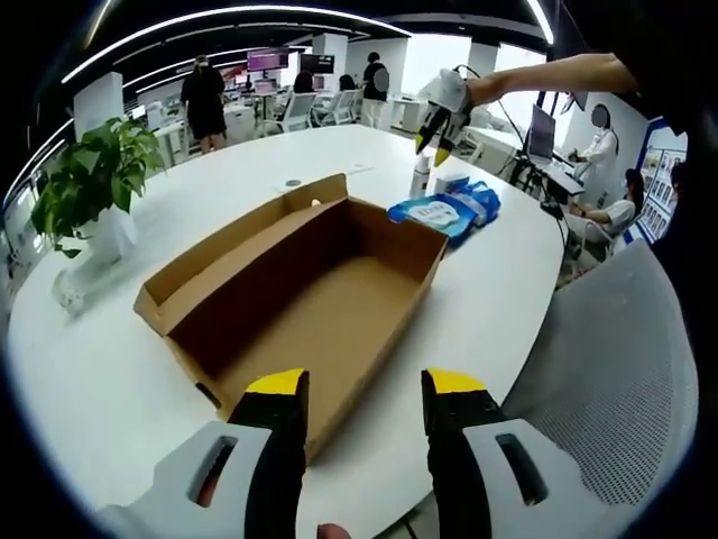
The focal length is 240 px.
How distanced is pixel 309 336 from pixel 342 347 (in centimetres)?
4.2

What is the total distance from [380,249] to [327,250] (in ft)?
0.26

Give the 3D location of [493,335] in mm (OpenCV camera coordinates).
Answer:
(174, 93, 288)

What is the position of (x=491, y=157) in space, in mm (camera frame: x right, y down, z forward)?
(1380, -1224, 2177)

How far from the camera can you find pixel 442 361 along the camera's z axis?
0.26 metres

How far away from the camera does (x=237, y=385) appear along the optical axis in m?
0.21

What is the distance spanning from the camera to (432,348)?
27.1 cm

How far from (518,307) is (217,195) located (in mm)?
692

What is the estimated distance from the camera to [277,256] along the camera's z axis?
25.5 centimetres

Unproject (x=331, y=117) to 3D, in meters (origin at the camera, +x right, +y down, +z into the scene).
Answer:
(-0.504, -2.086, 2.794)

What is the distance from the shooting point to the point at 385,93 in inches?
116.84

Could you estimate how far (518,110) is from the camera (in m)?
3.13

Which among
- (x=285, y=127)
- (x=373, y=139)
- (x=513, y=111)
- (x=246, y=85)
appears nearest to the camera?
(x=373, y=139)

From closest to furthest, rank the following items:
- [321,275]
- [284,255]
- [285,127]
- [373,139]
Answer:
[284,255]
[321,275]
[373,139]
[285,127]

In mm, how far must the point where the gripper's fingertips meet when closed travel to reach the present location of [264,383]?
55

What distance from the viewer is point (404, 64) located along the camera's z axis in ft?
12.99

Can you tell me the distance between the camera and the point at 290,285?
0.30 m

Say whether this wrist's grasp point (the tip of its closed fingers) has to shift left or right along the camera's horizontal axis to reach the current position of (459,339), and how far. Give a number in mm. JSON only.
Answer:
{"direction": "right", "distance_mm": 121}

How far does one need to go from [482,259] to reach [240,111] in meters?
3.21

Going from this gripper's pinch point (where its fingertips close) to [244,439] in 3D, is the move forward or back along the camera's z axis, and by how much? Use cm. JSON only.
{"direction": "back", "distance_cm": 7.3}

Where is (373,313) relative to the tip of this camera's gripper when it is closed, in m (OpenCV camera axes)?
(0.009, 0.008, 0.173)

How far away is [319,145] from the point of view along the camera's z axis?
80.3 cm

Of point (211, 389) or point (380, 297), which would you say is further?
point (380, 297)

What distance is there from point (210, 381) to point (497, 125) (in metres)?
5.20

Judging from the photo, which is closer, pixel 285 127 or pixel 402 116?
pixel 285 127

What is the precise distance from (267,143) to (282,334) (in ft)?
2.91

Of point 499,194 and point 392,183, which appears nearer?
point 392,183
